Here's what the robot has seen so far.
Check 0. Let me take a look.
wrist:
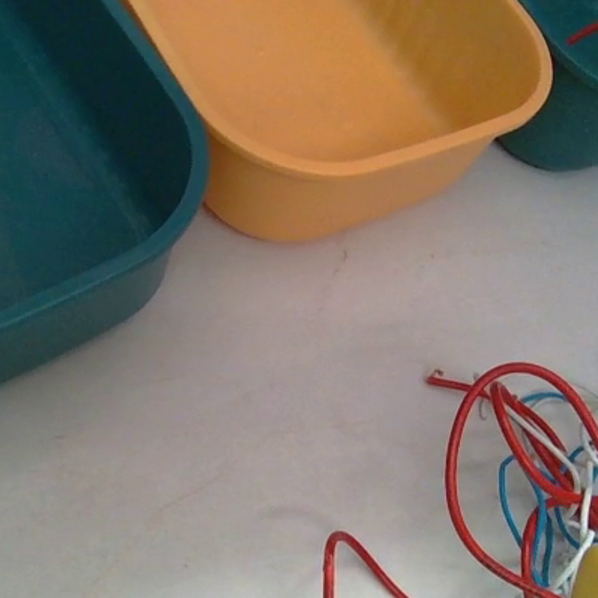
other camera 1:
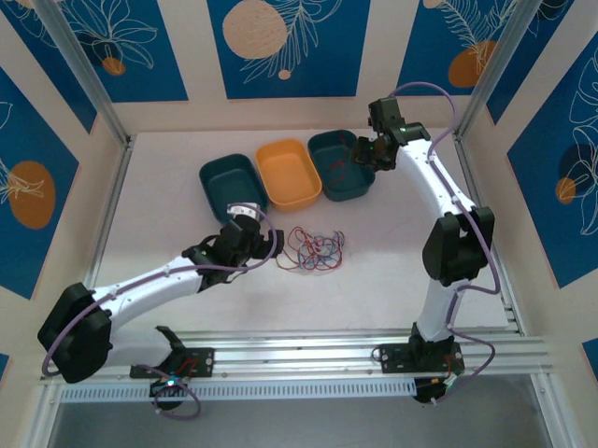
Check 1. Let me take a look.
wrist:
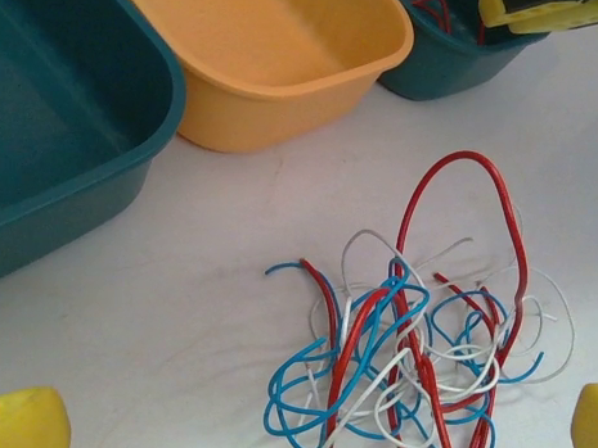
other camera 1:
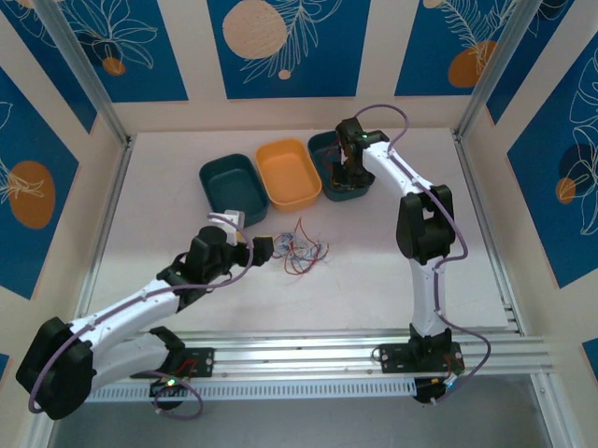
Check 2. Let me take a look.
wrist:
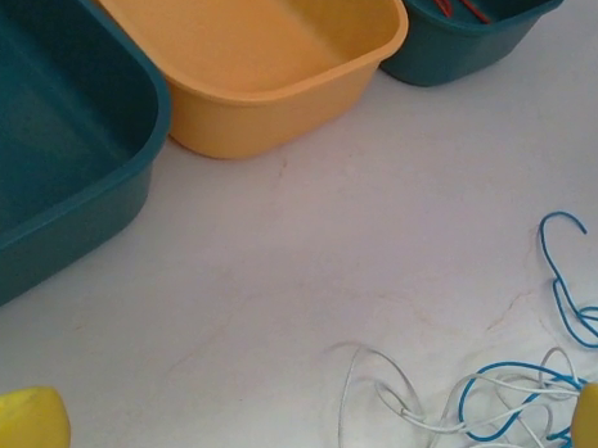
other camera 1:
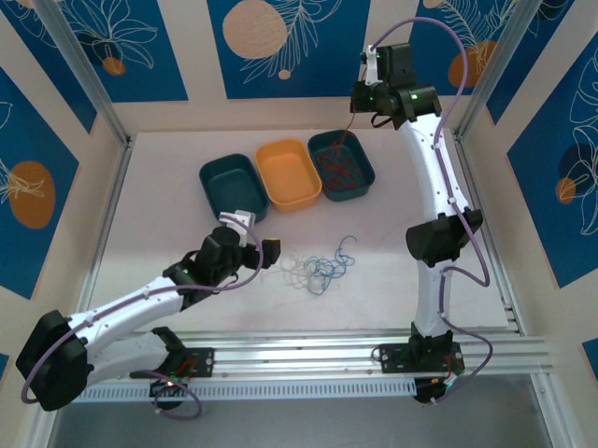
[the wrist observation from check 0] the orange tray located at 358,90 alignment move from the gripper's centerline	Right: 0.044m; up: 0.066m
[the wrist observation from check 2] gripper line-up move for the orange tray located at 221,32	Left: 0.064m; up: 0.041m
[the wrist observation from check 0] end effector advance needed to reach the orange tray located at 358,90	0.265m
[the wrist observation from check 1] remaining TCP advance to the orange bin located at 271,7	0.327m
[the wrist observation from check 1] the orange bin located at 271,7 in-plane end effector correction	Left: 0.032m; up: 0.056m
